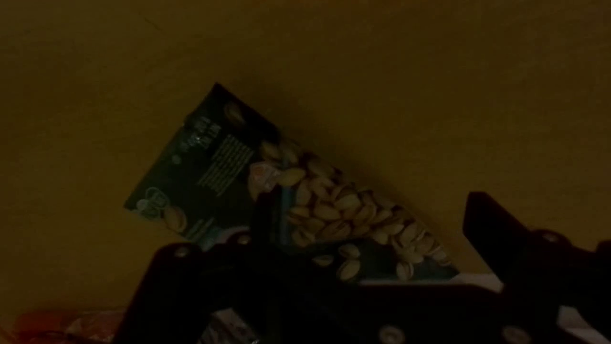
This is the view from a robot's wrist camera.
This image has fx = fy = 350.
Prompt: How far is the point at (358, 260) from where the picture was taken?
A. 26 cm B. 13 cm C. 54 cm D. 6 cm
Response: A.

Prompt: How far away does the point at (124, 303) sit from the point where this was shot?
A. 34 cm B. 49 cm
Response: A.

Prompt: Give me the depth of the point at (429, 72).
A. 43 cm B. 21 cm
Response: B.

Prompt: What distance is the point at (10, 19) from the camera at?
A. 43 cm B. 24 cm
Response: B.

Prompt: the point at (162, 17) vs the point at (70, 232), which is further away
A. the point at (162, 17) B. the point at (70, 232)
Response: B.

